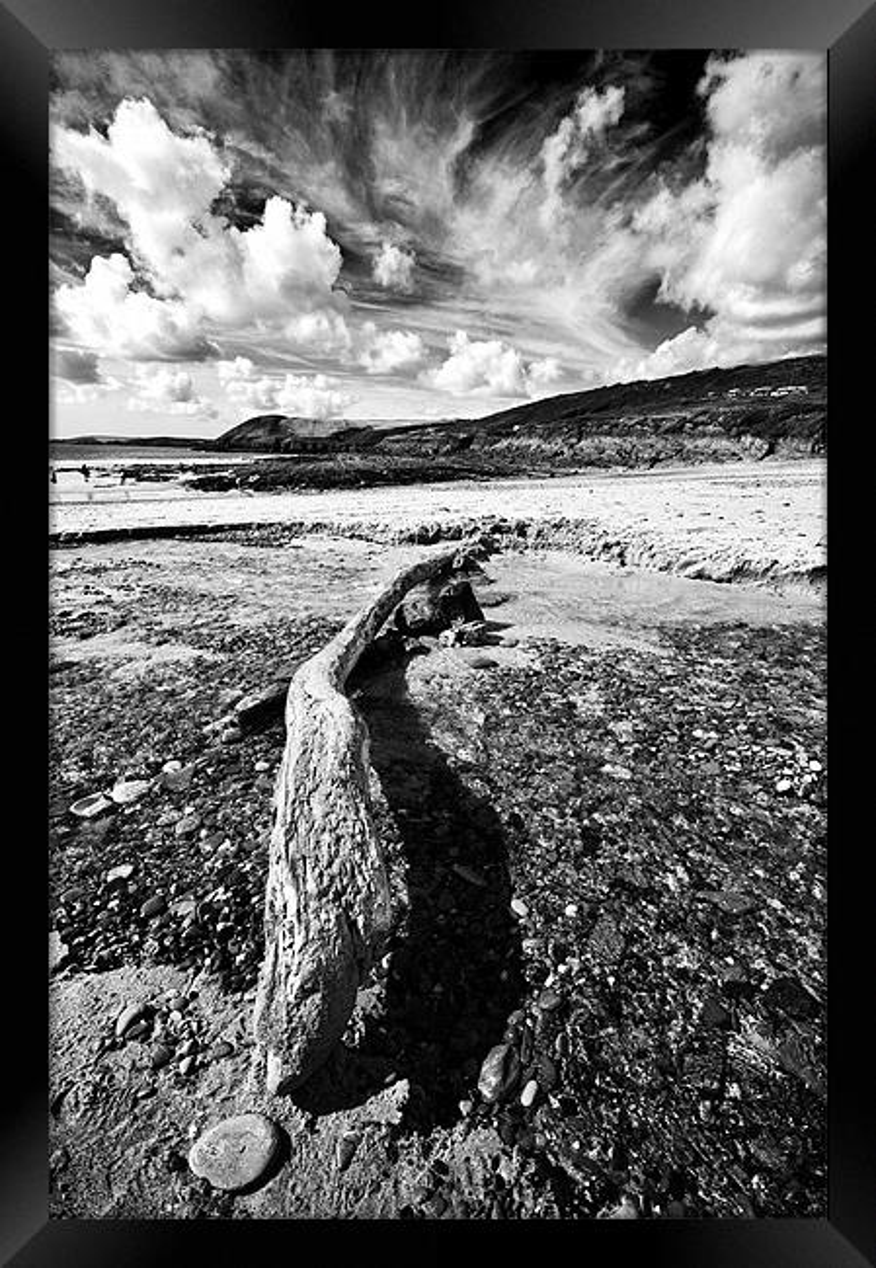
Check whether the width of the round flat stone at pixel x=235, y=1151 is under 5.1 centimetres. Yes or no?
No
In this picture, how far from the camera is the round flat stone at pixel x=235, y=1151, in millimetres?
Approximately 992 millimetres
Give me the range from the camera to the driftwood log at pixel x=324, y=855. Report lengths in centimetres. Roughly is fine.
Approximately 105 centimetres
